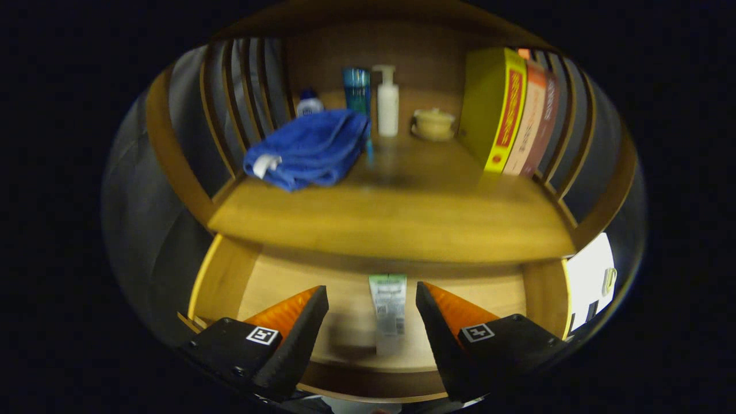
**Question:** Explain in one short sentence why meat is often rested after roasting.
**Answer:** Resting lets the juices settle back through the meat so it stays moist when cut.

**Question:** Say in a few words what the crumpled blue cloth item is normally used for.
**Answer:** drying or wiping things

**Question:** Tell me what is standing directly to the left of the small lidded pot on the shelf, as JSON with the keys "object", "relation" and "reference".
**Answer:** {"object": "white pump bottle", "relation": "next to", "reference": "small lidded pot"}

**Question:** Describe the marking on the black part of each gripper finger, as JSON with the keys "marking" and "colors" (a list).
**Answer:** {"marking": "square fiducial tag", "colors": ["black", "white"]}

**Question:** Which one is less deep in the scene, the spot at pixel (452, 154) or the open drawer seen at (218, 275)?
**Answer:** the open drawer seen at (218, 275)

